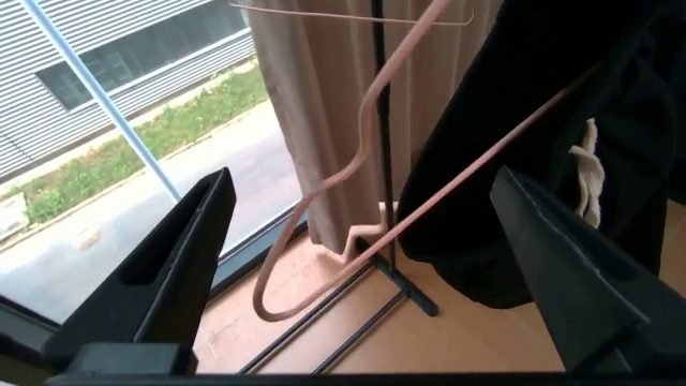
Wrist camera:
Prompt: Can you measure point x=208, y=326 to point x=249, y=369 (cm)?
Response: Approximately 24.5 cm

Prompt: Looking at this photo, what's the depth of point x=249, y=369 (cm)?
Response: Approximately 114.3 cm

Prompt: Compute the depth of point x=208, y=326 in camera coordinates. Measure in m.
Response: Approximately 1.279 m

